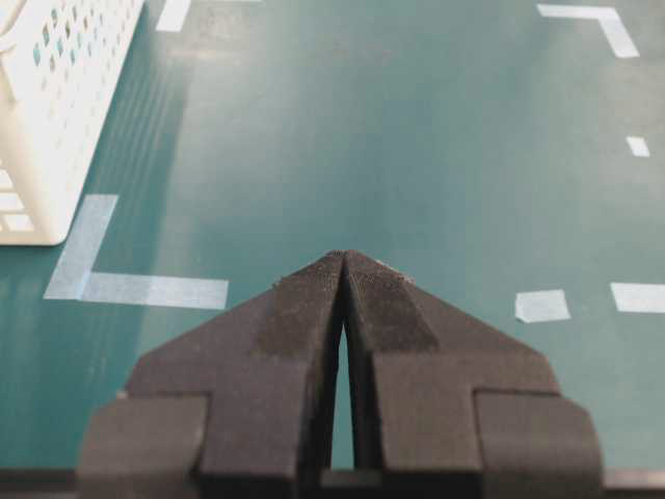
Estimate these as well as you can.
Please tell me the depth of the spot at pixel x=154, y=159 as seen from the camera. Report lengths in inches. I'd say 15.2 inches.
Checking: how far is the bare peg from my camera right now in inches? This image doesn't seem to have a bare peg in it.
